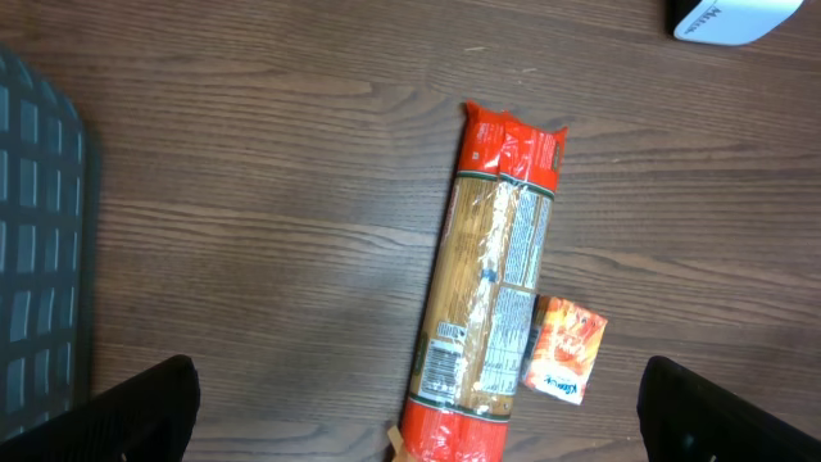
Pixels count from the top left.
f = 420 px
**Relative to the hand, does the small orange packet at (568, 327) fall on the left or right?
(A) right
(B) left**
(A)

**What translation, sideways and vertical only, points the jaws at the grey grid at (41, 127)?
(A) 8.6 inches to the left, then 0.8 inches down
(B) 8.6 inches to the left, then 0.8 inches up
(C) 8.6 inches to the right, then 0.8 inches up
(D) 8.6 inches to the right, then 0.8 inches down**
(B)

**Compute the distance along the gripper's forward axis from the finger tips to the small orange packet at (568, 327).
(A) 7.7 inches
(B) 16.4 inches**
(A)

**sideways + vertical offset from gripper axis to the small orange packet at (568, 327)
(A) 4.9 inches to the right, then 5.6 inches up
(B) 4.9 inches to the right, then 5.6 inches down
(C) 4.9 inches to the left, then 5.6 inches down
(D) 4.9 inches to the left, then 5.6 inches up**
(B)

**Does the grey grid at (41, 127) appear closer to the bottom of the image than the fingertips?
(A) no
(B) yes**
(A)

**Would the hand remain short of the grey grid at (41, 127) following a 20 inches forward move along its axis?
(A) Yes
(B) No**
(B)

